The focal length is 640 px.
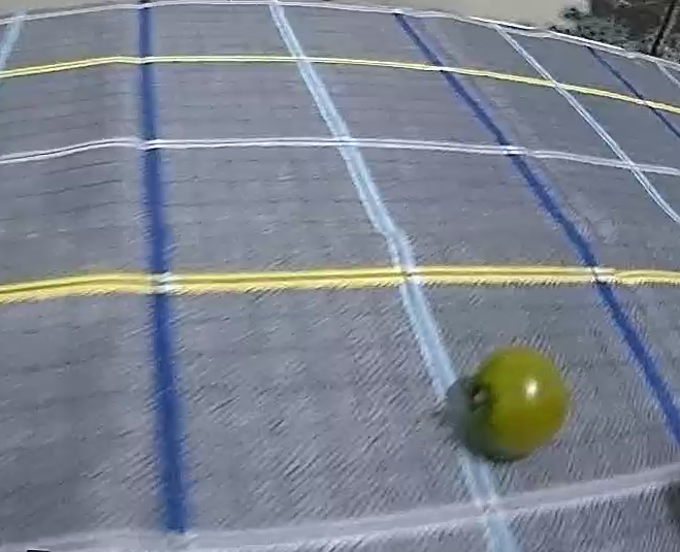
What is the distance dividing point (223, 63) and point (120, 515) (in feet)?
1.019

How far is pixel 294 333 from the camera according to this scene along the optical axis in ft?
0.786

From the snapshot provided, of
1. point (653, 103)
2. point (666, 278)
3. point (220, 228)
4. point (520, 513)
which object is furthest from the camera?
point (653, 103)

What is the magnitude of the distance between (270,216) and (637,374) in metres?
0.180

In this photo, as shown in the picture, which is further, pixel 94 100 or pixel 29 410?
pixel 94 100

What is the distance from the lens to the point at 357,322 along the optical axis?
25.0 cm

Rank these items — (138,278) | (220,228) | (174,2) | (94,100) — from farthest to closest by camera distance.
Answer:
(174,2) → (94,100) → (220,228) → (138,278)

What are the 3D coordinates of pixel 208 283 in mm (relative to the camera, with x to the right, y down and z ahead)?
(-52, 2, 250)

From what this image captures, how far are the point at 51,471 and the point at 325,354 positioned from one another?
0.108 metres

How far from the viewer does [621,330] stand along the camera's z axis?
0.916 feet

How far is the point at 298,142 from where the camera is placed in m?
0.337

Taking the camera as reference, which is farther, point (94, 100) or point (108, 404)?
point (94, 100)

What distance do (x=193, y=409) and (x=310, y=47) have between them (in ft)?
1.022

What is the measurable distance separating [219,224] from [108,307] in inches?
2.64

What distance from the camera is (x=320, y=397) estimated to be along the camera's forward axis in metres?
0.221

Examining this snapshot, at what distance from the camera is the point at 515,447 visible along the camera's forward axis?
7.90 inches

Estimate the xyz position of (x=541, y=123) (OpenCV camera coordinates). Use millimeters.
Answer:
(140, -109, 417)

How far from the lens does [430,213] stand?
12.28 inches

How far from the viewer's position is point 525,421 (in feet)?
0.648

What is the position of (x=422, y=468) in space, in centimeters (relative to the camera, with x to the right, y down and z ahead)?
(2.9, 6.4, 20.7)

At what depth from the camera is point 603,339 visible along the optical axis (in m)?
0.271

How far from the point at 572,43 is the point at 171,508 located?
576 mm

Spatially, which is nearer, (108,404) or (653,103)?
(108,404)
